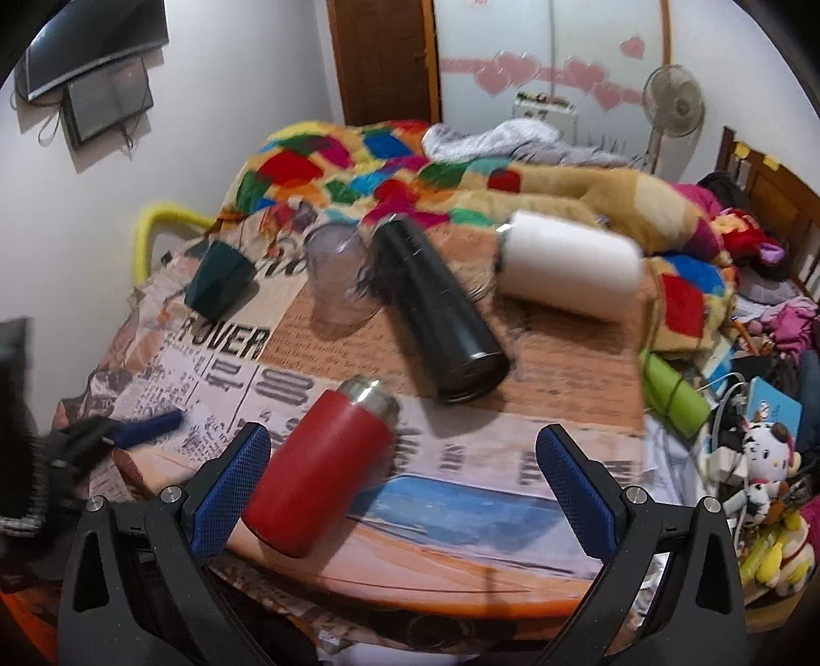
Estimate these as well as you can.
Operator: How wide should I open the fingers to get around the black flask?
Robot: ~0.056 m.
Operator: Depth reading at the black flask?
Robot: ~0.235 m.
